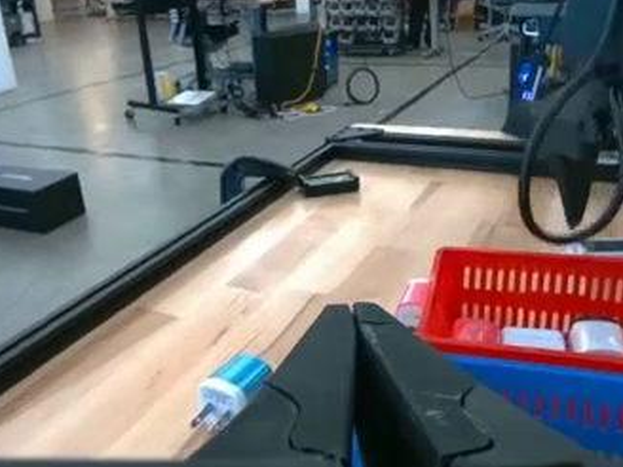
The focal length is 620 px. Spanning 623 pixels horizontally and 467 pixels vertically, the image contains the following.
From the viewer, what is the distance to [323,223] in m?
0.600

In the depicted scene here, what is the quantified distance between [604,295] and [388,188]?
322 millimetres

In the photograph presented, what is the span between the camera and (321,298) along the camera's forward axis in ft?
1.537

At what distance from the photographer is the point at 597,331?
1.164ft

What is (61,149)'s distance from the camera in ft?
12.816

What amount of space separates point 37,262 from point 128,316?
2229 millimetres

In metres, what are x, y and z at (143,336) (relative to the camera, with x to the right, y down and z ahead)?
(-0.119, 0.073, 0.433)

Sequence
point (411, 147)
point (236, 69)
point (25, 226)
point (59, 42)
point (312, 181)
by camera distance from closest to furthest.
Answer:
point (312, 181)
point (411, 147)
point (25, 226)
point (236, 69)
point (59, 42)

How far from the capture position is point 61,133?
421.5 centimetres

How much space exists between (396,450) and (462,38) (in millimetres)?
5726

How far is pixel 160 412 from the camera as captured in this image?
0.356 metres

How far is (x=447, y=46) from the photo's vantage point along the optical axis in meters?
5.327

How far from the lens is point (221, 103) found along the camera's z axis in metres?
4.560

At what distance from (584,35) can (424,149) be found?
37.7 cm

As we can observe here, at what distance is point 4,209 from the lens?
2.821 metres

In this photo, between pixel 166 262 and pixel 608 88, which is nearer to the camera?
pixel 608 88

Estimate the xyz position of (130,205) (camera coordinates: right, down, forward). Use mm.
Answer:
(-885, -135, 2972)

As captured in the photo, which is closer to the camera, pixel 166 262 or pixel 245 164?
pixel 166 262

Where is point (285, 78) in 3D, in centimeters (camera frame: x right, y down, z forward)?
(-18.8, -110.8, 437.9)

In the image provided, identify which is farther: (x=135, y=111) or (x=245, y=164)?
(x=135, y=111)

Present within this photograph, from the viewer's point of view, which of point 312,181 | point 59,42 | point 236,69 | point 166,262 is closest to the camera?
point 166,262

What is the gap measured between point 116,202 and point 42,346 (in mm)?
2754

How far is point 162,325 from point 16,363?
9.9 cm
